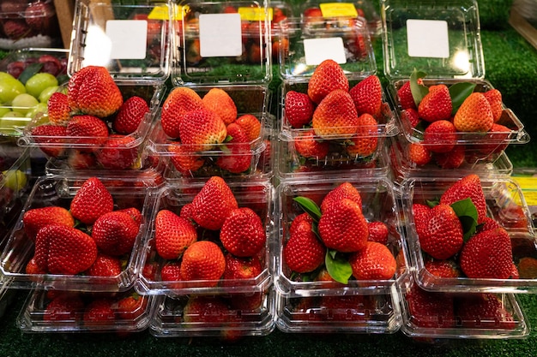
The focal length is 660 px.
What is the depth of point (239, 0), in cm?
81.9
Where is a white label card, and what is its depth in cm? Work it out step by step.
Location: (220, 35)
Edges: (213, 14), (227, 56)
Span in the image = √((227 − 213)² + (56 − 14)²) = 44 px
Real span ≈ 5.4 cm
Distance from the camera = focal length × real span ÷ span in the image = 660 × 5.4 ÷ 44 = 81.0 cm
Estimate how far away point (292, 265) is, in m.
0.587
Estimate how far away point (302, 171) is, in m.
0.681
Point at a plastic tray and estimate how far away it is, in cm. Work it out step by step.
Location: (371, 211)
Edges: (274, 261), (397, 208)
Span in the image = √((397 − 274)² + (261 − 208)²) = 134 px
Real span ≈ 13.7 cm
Distance from the camera = focal length × real span ÷ span in the image = 660 × 13.7 ÷ 134 = 67.5 cm
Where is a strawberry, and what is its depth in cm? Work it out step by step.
Location: (64, 250)
Edges: (35, 244), (96, 256)
Span in the image = √((96 − 35)² + (256 − 244)²) = 62 px
Real span ≈ 5.5 cm
Distance from the camera = focal length × real span ÷ span in the image = 660 × 5.5 ÷ 62 = 58.5 cm
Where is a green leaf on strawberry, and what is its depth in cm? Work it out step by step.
Location: (466, 217)
Edges: (462, 199), (469, 238)
Span in the image = √((469 − 462)² + (238 − 199)²) = 40 px
Real span ≈ 3.5 cm
Distance from the camera = focal length × real span ÷ span in the image = 660 × 3.5 ÷ 40 = 57.8 cm
